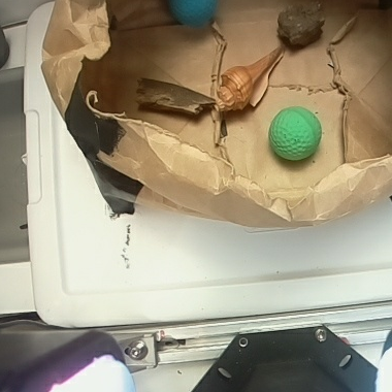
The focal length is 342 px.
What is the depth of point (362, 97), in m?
0.283
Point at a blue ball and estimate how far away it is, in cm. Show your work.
Pixel: (191, 1)
Edges: (168, 3), (217, 3)
Size in the image = 217 − 168 = 49 px
Physical size ≈ 3.8 cm
Depth = focal length × physical size / size in the image = 342 × 3.8 / 49 = 26.5 cm
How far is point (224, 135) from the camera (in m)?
0.284
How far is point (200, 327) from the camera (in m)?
0.278
